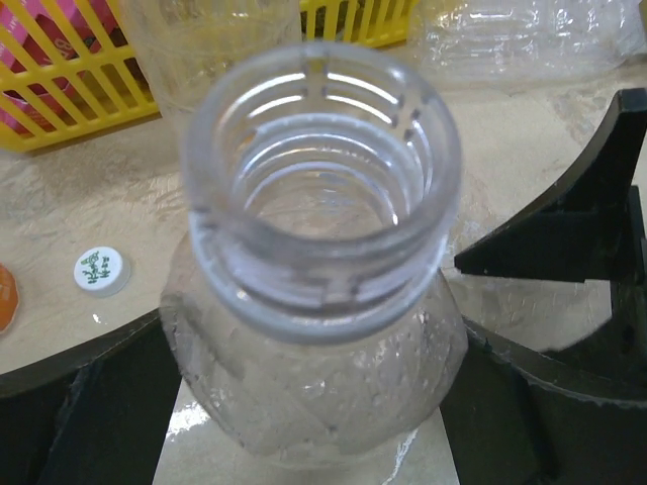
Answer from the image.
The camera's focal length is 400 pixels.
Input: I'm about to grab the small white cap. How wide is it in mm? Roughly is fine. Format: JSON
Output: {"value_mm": 32}
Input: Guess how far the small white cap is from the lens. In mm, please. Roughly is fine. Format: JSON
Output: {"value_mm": 237}
